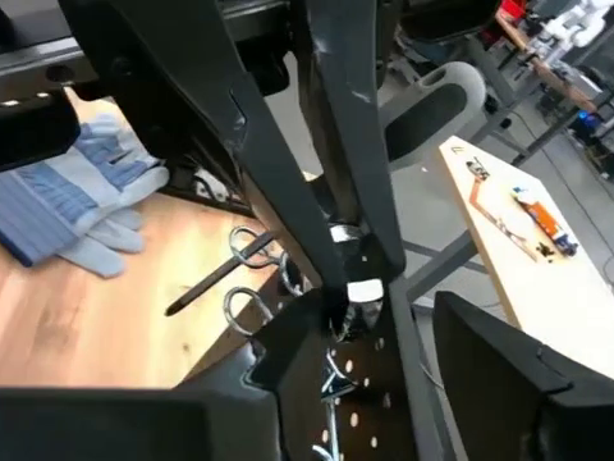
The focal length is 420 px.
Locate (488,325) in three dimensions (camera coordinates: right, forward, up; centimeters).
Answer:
(3.6, 7.8, -1.9)

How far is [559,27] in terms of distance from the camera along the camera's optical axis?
2.69 meters

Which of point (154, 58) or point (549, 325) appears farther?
point (549, 325)

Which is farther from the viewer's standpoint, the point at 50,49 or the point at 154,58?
the point at 50,49

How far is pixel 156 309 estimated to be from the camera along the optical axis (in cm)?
59.4

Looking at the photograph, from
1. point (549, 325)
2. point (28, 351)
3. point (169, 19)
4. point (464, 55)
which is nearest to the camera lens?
point (169, 19)

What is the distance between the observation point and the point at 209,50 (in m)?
0.09

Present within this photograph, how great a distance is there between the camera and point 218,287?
2.180ft

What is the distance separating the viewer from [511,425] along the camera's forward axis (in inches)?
2.48

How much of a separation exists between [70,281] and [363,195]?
1.861 ft

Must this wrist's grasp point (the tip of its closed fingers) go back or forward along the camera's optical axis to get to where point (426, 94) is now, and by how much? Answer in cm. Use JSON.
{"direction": "forward", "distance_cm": 6.4}

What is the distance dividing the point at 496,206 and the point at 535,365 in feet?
4.65

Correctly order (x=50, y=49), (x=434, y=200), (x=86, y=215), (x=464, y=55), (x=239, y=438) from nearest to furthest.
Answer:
(x=239, y=438)
(x=50, y=49)
(x=86, y=215)
(x=434, y=200)
(x=464, y=55)

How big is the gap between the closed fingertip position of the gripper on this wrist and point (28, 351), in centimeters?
52.1

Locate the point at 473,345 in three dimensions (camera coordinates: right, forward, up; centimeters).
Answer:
(3.2, 7.6, -2.2)

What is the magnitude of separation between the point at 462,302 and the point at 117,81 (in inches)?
3.78

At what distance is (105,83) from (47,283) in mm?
533

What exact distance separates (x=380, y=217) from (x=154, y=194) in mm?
677

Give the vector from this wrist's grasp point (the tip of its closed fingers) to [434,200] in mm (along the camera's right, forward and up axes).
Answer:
(875, 2713, 229)

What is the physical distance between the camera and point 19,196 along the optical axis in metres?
0.57

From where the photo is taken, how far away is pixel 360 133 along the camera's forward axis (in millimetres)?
98

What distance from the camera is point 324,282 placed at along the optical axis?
0.10m

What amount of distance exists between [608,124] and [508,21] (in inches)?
111.81

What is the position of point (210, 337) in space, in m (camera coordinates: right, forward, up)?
(-0.137, 0.606, -0.154)

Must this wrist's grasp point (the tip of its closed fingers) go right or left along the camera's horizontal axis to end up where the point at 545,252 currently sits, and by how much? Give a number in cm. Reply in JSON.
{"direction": "right", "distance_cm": 78.7}

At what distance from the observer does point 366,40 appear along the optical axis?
0.10m

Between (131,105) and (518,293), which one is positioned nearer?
(131,105)
